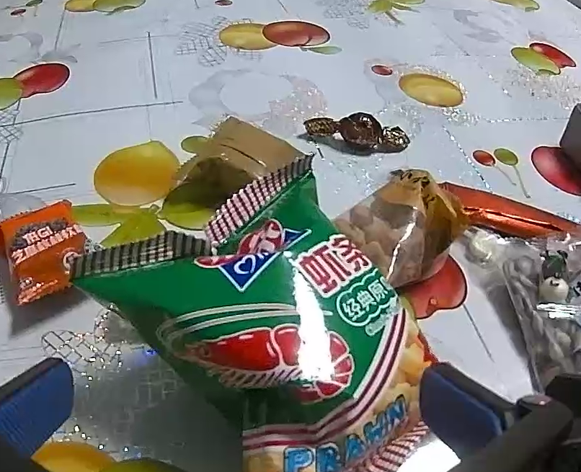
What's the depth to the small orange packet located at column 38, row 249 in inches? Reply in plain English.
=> I'd say 9.3 in.
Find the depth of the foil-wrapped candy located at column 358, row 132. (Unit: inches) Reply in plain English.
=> It's about 13.2 in away.
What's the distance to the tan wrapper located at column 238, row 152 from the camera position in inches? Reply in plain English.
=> Looks like 11.3 in.
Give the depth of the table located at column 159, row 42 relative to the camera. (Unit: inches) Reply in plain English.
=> I'd say 17.3 in.
